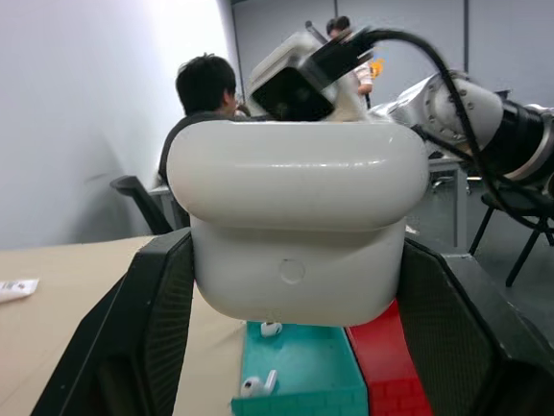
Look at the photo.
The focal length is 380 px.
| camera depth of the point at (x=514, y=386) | 6.1cm |
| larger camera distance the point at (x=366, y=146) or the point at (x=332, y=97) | The point at (x=332, y=97) |
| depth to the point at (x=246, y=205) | 7.9cm |
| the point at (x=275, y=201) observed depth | 7.8cm |
